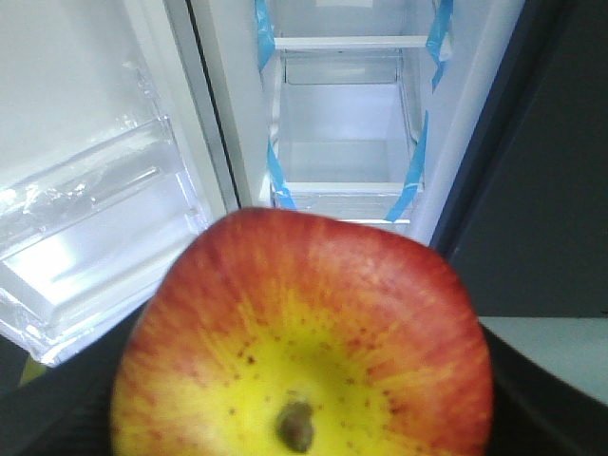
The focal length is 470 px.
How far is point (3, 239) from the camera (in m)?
0.46
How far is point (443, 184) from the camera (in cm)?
85.3
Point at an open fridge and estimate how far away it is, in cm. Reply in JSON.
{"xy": [342, 114], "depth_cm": 122.3}
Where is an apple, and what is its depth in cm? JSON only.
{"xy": [305, 332], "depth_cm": 7.8}
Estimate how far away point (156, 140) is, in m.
0.51
